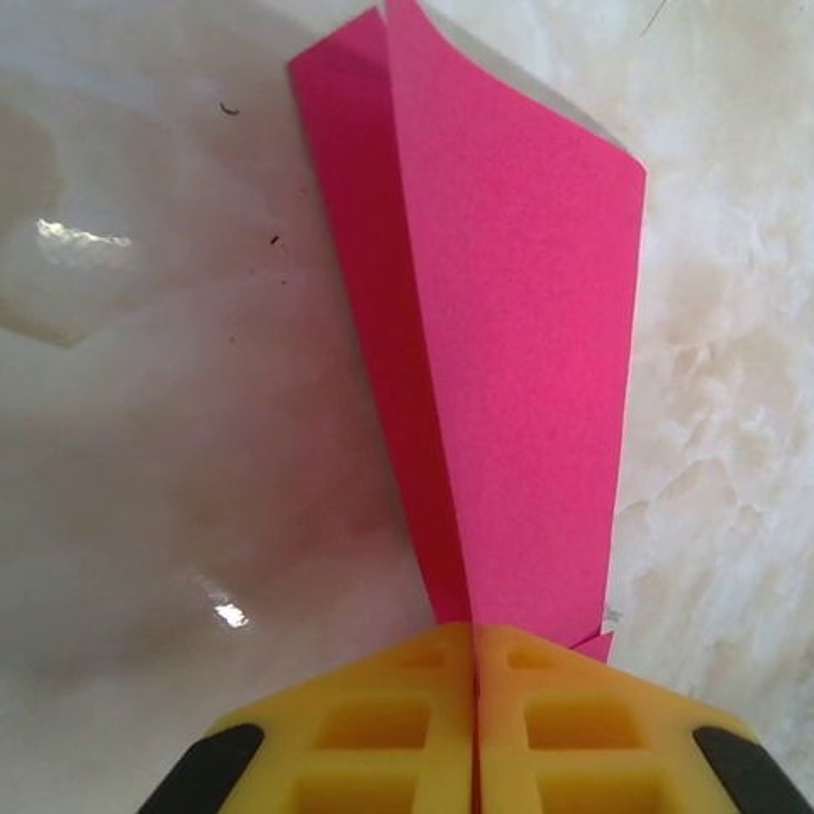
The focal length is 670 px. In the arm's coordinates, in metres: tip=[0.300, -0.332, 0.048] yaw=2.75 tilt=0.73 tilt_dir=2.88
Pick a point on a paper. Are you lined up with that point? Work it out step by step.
Paper: at (509, 338)
Spot straight below the gripper: (353, 557)
Offset right in the picture ≈ 0.034 m
Offset up in the picture ≈ 0.033 m
Picture right, in the arm's axes = (cos(yaw), sin(yaw)) = (cos(2.75), sin(2.75)) = (-0.924, 0.382)
Picture up, in the arm's axes = (-sin(yaw), cos(yaw)) = (-0.382, -0.924)
Move = offset right × picture right + offset up × picture up = 0.034 × (-0.924, 0.382) + 0.033 × (-0.382, -0.924) = (-0.044, -0.018) m
Goal = tip + move = (0.300, -0.332) + (-0.044, -0.018) = (0.256, -0.350) m
Distance to move = √((-0.044)² + (-0.018)²) = 0.048 m
Lined up (within 0.02 m)? 0.048 ≥ 0.02, so no
